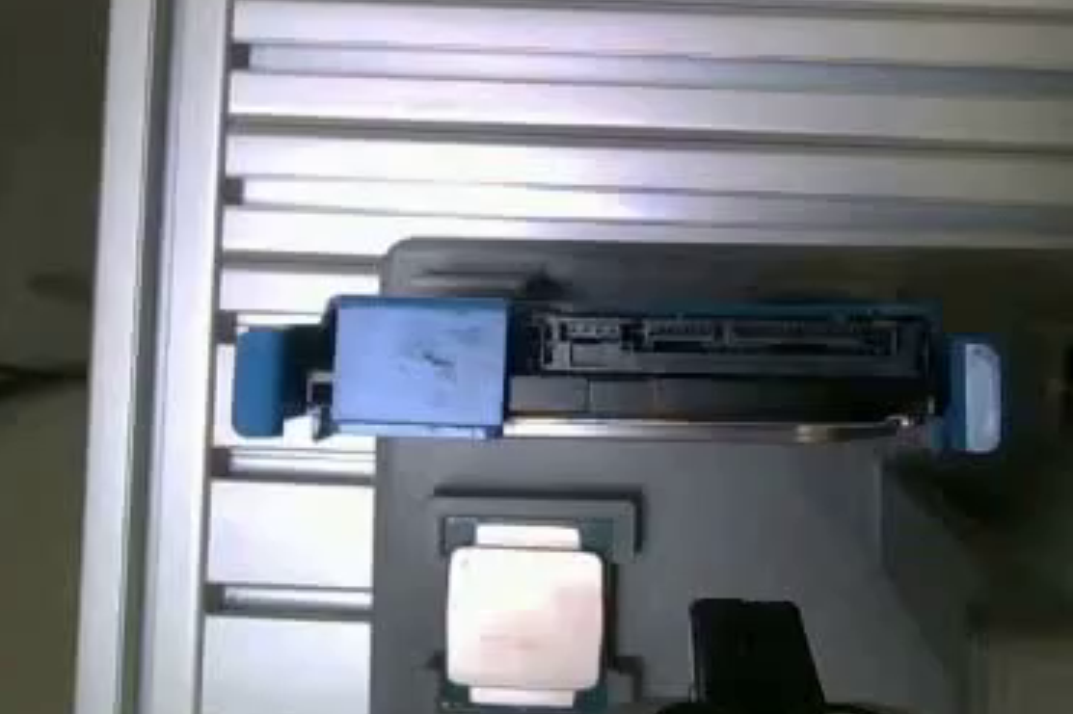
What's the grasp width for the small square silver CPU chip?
roughly 43 millimetres
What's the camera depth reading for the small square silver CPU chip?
roughly 304 millimetres
